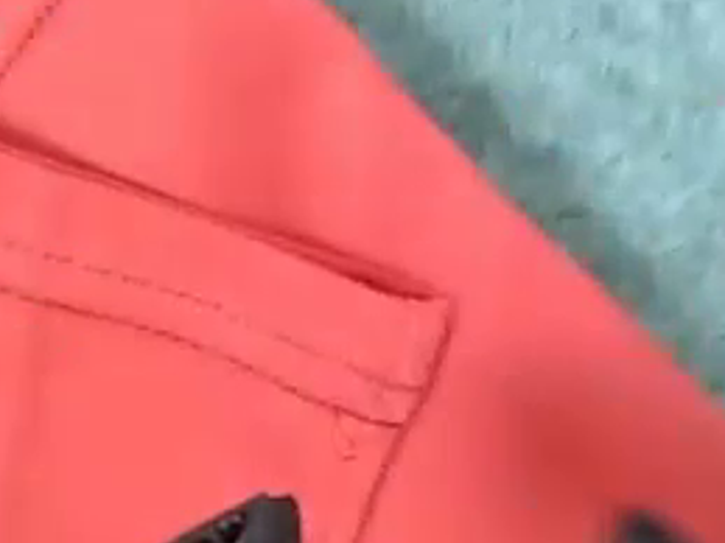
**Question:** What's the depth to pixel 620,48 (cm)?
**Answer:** 19.9 cm.

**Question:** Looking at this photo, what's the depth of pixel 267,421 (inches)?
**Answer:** 7.0 in.

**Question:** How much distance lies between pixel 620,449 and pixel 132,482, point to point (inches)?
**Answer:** 2.8 in.

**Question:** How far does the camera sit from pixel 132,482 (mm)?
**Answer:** 177 mm.

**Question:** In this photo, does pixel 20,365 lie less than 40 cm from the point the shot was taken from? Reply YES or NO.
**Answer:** YES.

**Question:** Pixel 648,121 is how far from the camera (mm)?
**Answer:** 200 mm.

